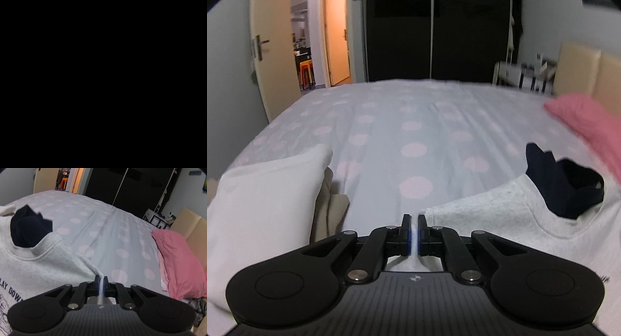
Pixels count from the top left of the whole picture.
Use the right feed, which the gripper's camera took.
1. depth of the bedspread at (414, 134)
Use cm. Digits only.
62.0
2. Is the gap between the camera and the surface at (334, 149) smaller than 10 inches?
nope
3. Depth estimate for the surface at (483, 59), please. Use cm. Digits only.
184.4
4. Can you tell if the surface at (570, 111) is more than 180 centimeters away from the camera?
nope
